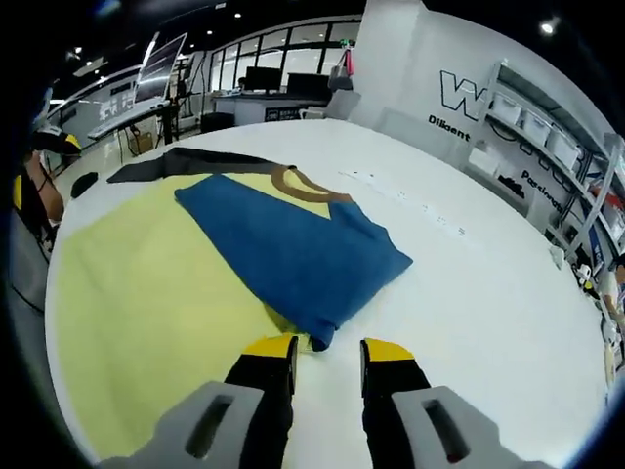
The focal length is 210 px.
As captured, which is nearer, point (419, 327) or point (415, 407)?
point (415, 407)

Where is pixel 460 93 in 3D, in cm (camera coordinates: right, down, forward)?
(152.4, -170.2, 144.9)

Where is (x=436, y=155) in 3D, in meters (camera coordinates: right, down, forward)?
(0.557, -0.445, 0.854)

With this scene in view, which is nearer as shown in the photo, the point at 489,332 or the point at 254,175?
the point at 489,332

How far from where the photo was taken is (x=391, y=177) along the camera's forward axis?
0.41 meters

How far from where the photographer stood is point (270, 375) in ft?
0.22

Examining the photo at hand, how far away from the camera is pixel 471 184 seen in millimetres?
601

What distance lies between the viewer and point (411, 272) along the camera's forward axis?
0.21m

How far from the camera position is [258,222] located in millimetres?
217

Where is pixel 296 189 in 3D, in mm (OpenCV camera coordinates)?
(-41, -80, 287)

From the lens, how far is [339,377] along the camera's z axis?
12.1 centimetres

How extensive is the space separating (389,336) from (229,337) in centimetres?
12.3

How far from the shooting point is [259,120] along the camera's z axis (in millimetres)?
1756

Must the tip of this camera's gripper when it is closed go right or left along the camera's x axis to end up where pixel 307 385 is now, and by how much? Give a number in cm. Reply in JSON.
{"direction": "left", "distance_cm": 2.3}

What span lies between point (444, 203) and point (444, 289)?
25.3 cm

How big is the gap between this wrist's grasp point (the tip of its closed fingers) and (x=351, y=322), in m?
0.03

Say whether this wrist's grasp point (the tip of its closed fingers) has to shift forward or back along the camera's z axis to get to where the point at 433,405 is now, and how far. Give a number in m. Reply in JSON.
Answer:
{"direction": "back", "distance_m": 0.082}

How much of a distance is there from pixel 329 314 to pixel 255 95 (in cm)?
270.7

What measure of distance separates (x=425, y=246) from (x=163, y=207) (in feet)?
1.18

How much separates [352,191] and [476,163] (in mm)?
1753

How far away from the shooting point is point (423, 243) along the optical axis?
0.25 m

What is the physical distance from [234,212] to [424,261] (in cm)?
23.3

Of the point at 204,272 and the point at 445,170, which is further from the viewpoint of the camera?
the point at 445,170

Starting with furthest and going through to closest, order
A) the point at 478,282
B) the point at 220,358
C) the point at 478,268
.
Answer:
the point at 478,268 → the point at 478,282 → the point at 220,358

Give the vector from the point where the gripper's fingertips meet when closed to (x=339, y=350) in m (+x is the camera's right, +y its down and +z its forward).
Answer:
(-0.001, 0.022, 0.009)

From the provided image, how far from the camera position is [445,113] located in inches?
66.97

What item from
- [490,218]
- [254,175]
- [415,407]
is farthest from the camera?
[490,218]
